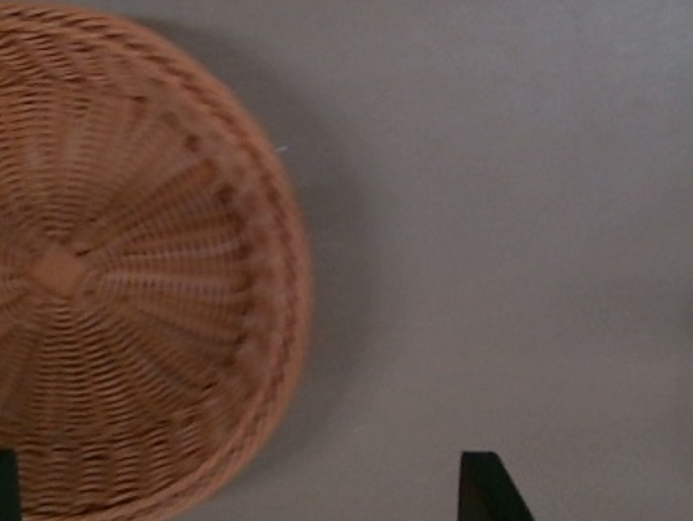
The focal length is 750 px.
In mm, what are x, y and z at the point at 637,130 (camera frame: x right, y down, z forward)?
(159, -72, 417)

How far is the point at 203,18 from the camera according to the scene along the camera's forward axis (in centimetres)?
40.8

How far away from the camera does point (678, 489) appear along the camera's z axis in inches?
18.25

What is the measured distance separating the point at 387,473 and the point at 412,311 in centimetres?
10.4

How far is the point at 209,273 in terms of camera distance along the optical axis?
1.395 ft

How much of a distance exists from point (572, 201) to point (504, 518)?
1.076 ft

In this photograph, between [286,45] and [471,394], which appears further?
[471,394]

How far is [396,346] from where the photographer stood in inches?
17.64

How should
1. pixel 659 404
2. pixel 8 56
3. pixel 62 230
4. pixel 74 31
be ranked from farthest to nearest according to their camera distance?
pixel 659 404 → pixel 62 230 → pixel 8 56 → pixel 74 31

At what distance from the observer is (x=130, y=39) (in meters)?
0.356

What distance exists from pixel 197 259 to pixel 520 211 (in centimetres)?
18.5

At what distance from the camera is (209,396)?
0.434m

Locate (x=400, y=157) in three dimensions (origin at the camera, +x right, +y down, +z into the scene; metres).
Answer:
(0.030, -0.059, 0.423)

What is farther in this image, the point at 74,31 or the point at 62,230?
the point at 62,230

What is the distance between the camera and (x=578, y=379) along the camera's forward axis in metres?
0.450

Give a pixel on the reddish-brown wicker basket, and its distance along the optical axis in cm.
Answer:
[45, 261], 42.6 cm

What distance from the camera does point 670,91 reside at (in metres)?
0.412

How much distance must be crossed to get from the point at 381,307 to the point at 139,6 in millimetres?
220
